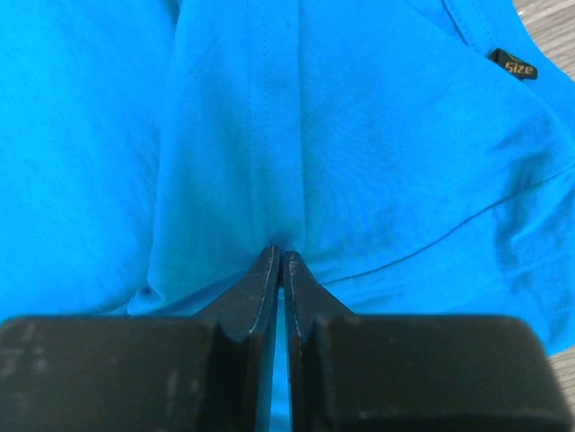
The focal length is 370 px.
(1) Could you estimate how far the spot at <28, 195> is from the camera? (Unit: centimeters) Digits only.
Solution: 15.8
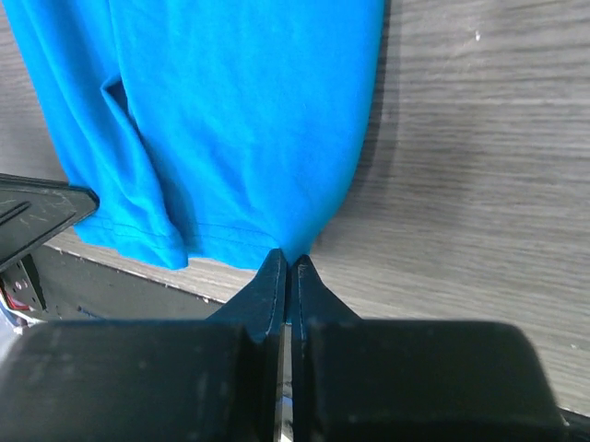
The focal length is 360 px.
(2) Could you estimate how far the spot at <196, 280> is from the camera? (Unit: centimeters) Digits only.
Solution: 22.5
